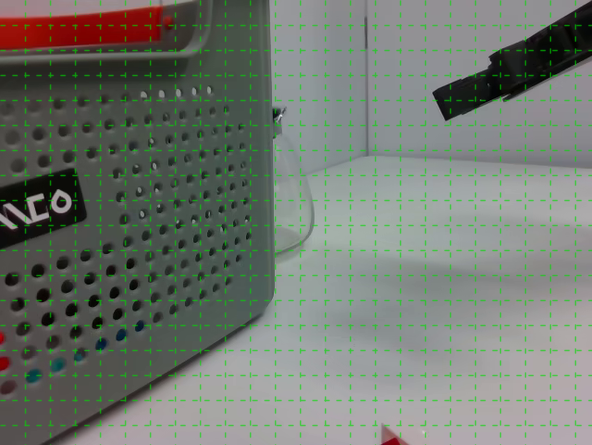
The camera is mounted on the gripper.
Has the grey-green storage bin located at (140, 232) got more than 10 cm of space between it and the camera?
yes
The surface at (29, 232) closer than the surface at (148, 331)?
yes
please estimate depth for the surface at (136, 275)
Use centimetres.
around 25.7 cm
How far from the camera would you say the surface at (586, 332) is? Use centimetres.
around 31.8 cm
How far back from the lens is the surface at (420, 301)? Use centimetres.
around 36.6 cm
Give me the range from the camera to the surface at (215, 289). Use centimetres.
around 30.6 cm
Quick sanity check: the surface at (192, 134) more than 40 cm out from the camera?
no
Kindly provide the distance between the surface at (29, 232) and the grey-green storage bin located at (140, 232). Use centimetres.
around 5.1 cm
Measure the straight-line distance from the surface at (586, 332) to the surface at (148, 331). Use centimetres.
around 23.8 cm
